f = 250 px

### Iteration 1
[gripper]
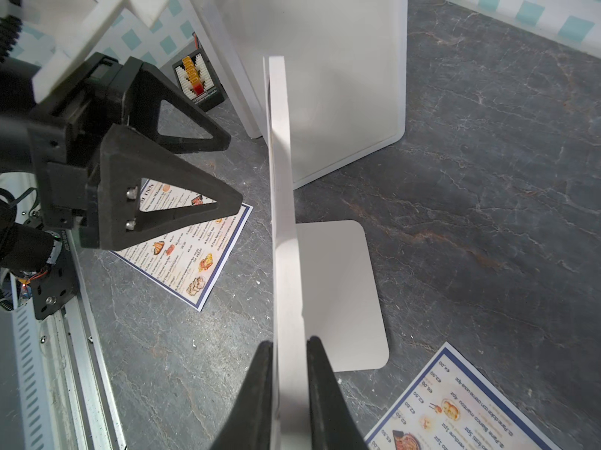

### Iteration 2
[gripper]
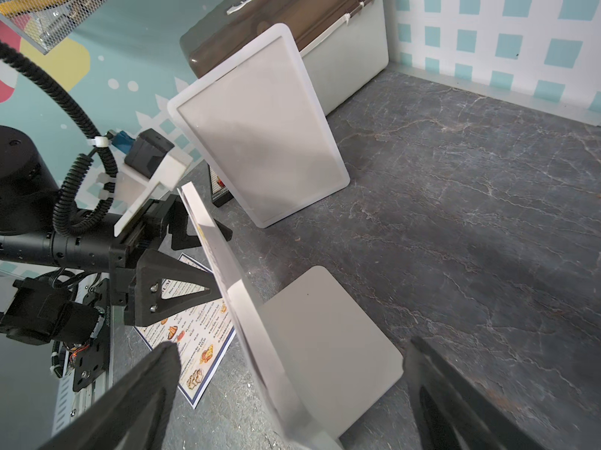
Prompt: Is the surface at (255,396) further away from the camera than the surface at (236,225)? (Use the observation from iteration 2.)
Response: No


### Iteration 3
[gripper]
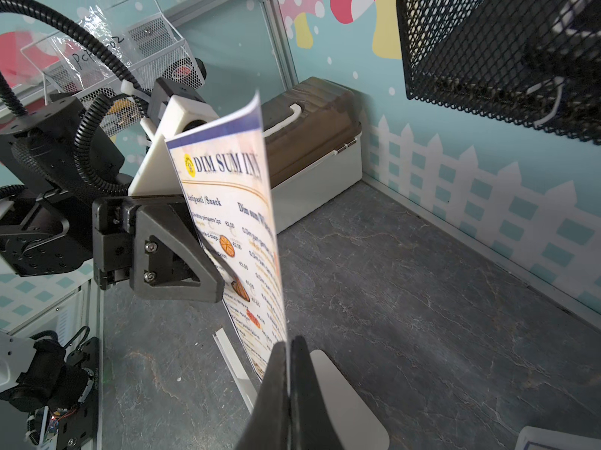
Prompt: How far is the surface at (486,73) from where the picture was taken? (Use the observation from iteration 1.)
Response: About 35.2 cm


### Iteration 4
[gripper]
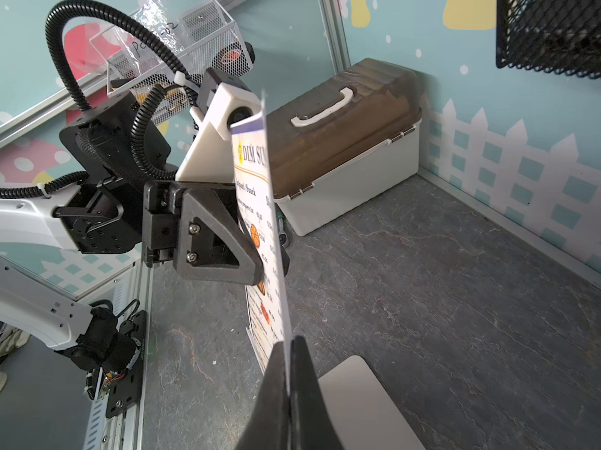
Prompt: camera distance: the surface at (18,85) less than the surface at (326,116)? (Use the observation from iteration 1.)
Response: Yes

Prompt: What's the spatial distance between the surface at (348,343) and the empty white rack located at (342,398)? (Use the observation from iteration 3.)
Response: About 7.3 cm

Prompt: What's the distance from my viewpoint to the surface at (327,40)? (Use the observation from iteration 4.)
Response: About 63.7 cm

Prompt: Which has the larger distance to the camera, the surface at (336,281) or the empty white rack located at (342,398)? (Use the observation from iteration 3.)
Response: The surface at (336,281)

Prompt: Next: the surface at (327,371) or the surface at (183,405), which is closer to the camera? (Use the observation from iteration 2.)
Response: The surface at (327,371)

